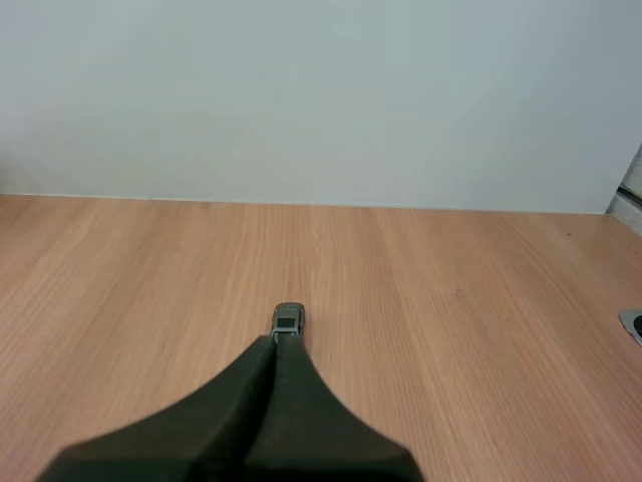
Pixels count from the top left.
> Compute the norm of the vector from the spot at pixel (384, 353) to the car at (288, 319). No need to be exact.
About 8 cm
> distance from camera to the spot at pixel (5, 252)? No need to be exact.
About 39 cm
> Estimate the camera's range to the car at (288, 319). No need to be exact.
About 31 cm
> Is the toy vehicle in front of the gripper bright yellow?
No, the toy vehicle is dark grey or black, not bright yellow.
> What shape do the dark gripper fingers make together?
Together they form a roughly triangular shape that narrows to a point.
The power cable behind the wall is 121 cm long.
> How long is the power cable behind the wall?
The power cable behind the wall is 121 cm long.
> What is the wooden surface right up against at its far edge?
A plain pale wall or panel.
